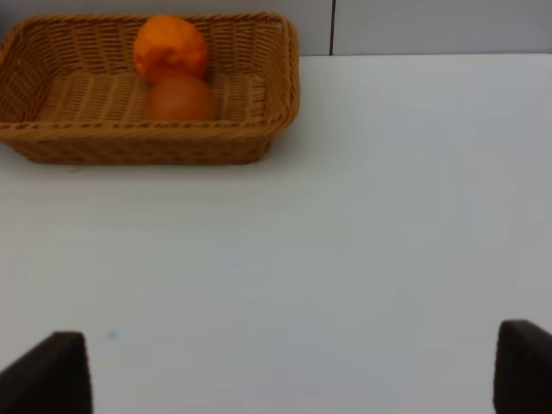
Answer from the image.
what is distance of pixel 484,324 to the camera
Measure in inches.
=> Approximately 16.9 in
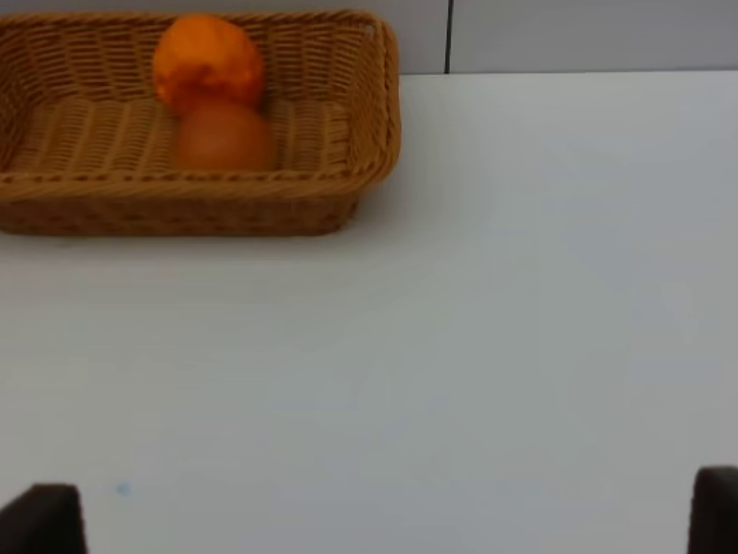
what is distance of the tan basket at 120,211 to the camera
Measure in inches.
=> Approximately 20.4 in
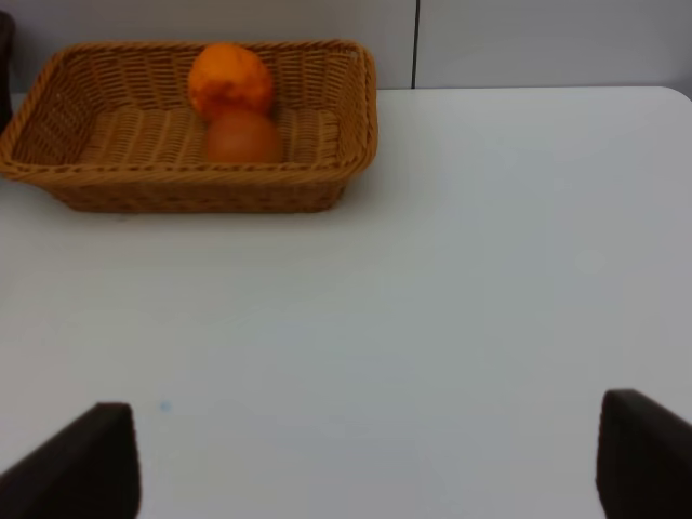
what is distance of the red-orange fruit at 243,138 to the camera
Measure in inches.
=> Approximately 20.9 in
